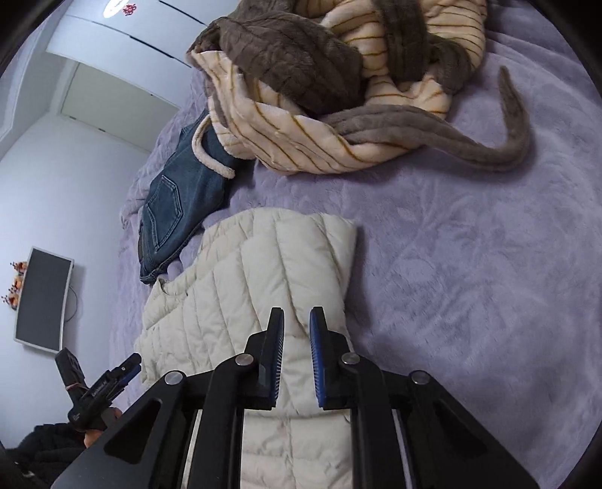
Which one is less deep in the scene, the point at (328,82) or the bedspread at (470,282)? bedspread at (470,282)
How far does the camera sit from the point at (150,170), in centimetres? 80.2
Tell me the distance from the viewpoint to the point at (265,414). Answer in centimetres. 16.5
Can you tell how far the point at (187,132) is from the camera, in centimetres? 40.9
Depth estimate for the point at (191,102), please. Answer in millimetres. 652
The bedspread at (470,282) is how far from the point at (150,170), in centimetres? 107.5
